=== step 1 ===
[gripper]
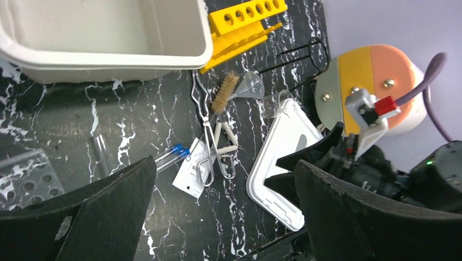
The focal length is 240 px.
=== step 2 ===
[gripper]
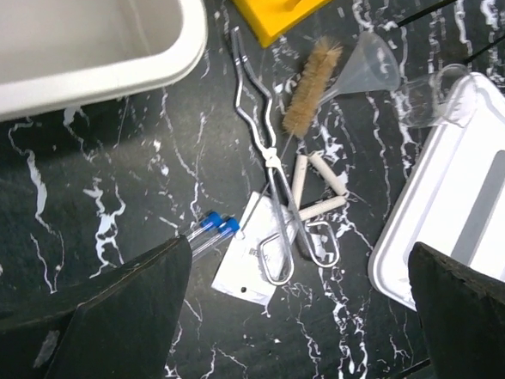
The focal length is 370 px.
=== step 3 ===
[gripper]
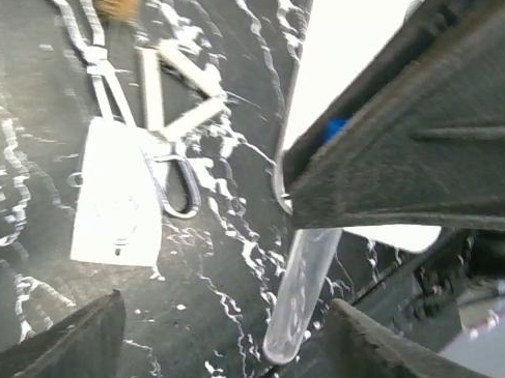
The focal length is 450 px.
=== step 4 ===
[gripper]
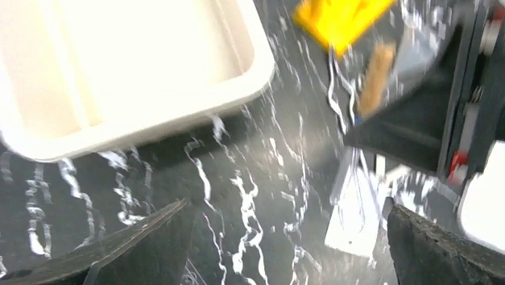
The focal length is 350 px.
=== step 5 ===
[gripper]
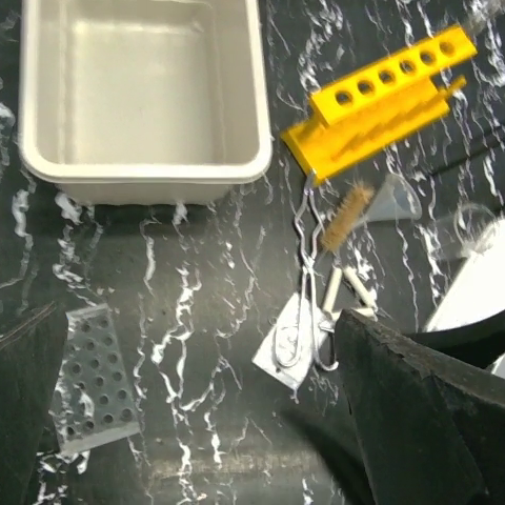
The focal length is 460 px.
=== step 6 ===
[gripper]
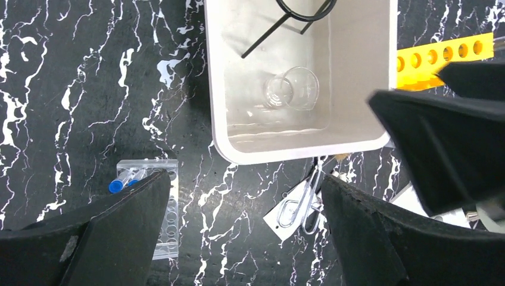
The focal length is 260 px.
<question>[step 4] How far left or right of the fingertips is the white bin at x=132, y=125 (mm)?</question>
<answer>Left 122 millimetres.</answer>
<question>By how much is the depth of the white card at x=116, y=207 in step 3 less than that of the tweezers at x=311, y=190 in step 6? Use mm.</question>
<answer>133 millimetres.</answer>
